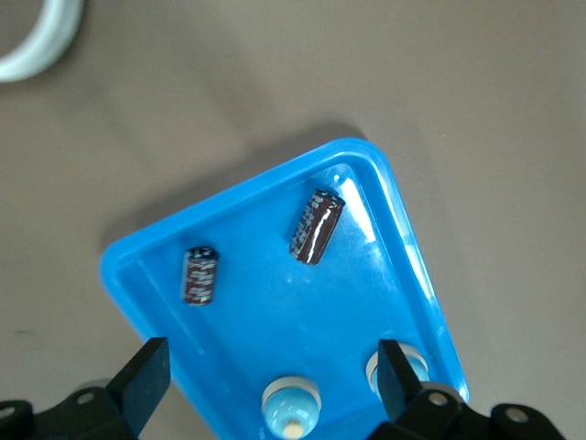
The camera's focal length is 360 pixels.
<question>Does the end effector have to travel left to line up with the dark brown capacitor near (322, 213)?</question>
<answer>no</answer>
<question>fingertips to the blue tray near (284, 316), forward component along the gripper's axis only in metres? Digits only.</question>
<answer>0.189</answer>
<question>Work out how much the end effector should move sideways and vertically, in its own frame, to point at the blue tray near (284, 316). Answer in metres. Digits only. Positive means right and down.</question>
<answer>[-0.002, 0.048]</answer>
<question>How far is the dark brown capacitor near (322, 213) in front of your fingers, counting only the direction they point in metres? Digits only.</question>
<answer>0.133</answer>
